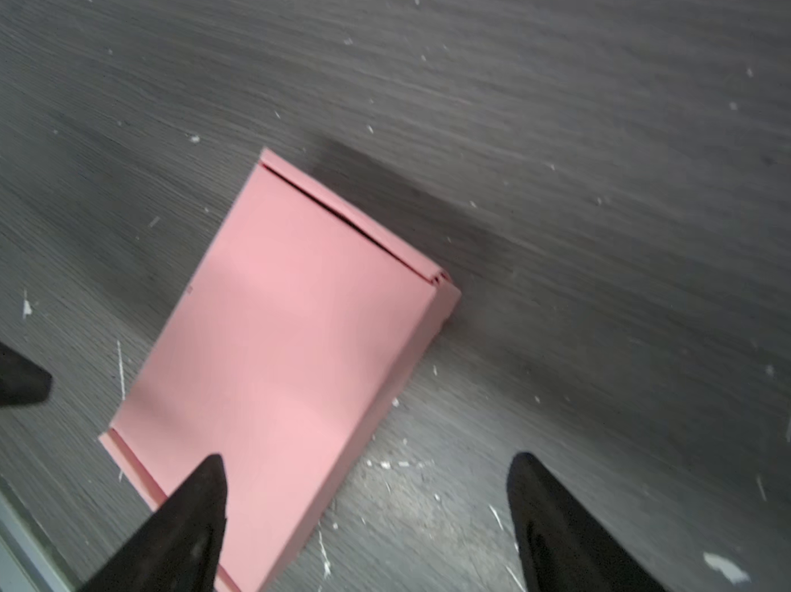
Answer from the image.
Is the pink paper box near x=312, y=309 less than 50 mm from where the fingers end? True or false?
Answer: false
